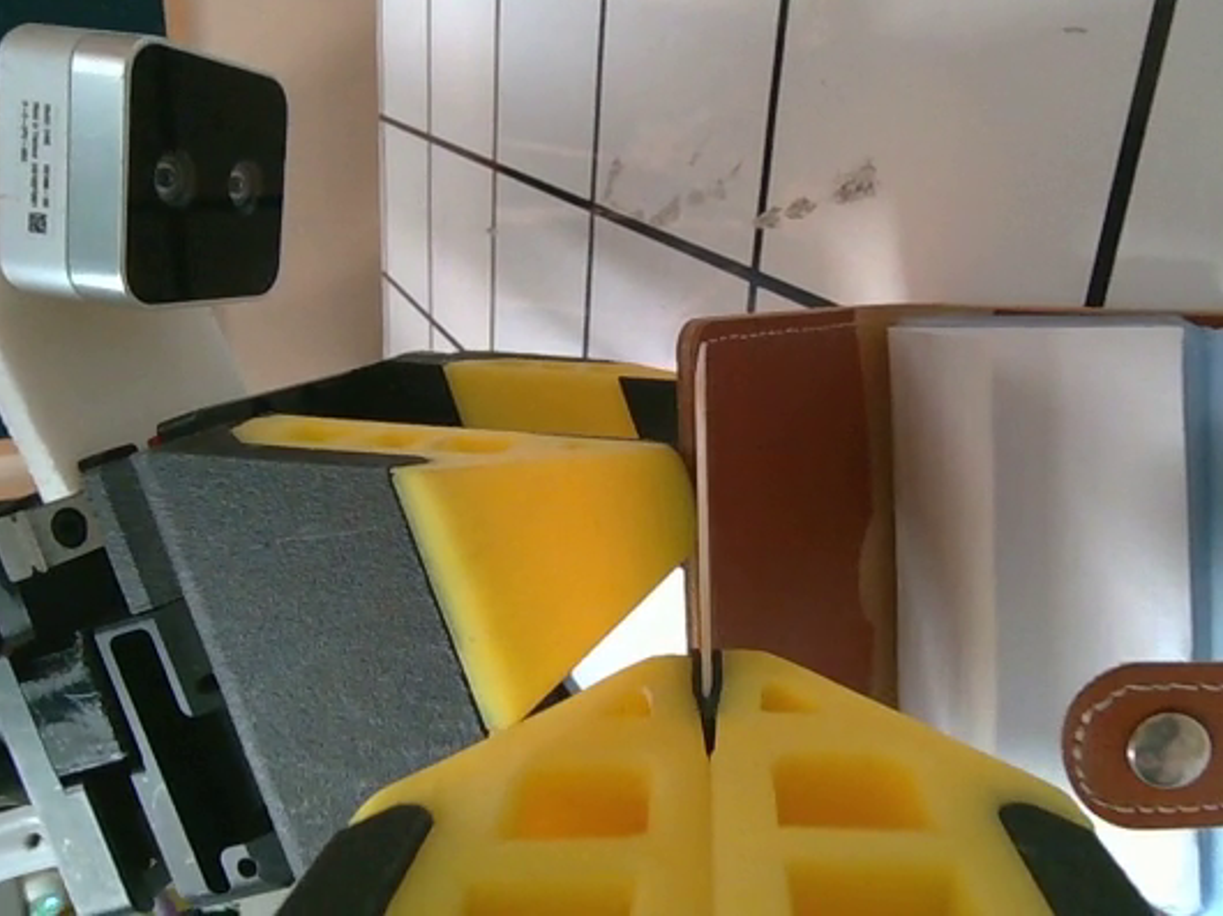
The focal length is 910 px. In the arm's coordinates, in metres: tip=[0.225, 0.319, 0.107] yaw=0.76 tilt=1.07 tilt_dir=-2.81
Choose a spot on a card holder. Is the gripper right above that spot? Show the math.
Card holder: pixel (797, 398)
Where the gripper would land: (1128, 584)
Offset right in the image ~ -0.037 m
Offset up in the image ~ 0.025 m
Image right, in the arm's axes = (cos(yaw), sin(yaw)) = (cos(0.76), sin(0.76)) = (0.725, 0.689)
Image up, in the arm's axes = (-sin(yaw), cos(yaw)) = (-0.689, 0.725)
Move = offset right * image right + offset up * image up = -0.037 * (0.725, 0.689) + 0.025 * (-0.689, 0.725) = (-0.044, -0.007) m
Target = tip + move = (0.225, 0.319) + (-0.044, -0.007) = (0.181, 0.312) m
Length of the move = sqrt((-0.044)**2 + (-0.007)**2) = 0.045 m
Lined up (within 0.02 m)? 0.045 >= 0.02, so no
